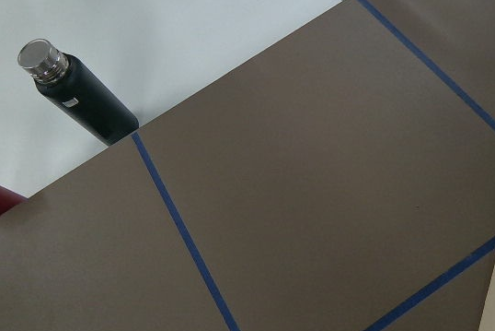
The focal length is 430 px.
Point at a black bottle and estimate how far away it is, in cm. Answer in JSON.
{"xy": [63, 78], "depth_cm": 58.6}
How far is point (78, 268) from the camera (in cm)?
56.0
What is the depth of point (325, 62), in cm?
62.7
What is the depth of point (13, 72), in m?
0.878
